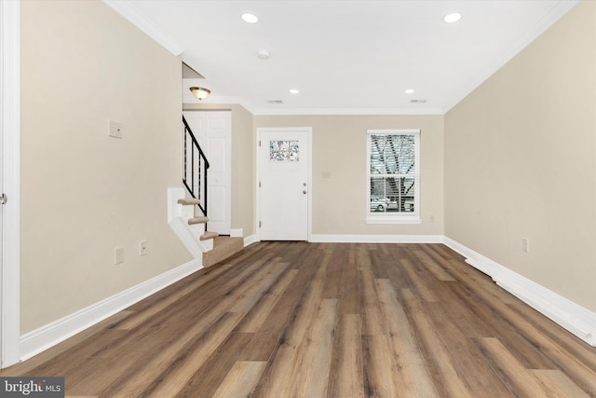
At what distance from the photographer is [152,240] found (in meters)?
2.66

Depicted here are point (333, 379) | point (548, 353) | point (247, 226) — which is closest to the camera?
point (333, 379)

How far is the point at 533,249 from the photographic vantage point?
8.59 feet

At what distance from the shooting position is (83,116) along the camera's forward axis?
1969 mm

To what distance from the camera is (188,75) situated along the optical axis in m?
3.86

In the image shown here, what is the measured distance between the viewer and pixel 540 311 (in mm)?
2209

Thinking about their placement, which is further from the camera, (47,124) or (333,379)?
(47,124)

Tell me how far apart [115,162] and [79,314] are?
3.66 ft

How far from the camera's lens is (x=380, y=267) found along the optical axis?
3533mm

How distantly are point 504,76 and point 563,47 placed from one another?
928 millimetres

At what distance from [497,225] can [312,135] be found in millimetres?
3277

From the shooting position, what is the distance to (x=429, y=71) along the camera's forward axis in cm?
357

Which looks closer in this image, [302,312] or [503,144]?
[302,312]

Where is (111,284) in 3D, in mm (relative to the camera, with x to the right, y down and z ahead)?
(-1441, 661, 2195)

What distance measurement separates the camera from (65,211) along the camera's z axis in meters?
1.84

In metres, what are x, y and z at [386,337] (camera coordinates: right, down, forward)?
(0.56, 0.87, 1.79)

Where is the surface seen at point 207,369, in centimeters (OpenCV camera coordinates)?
(-47, 88, 147)

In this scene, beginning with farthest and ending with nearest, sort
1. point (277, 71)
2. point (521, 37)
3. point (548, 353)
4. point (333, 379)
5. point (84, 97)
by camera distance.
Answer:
1. point (277, 71)
2. point (521, 37)
3. point (84, 97)
4. point (548, 353)
5. point (333, 379)

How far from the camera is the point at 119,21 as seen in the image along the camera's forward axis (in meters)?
2.29

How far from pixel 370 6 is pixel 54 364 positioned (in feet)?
10.5

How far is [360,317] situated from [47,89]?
2.53 metres

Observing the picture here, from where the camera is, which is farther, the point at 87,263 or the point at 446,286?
the point at 446,286

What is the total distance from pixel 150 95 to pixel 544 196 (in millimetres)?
3631
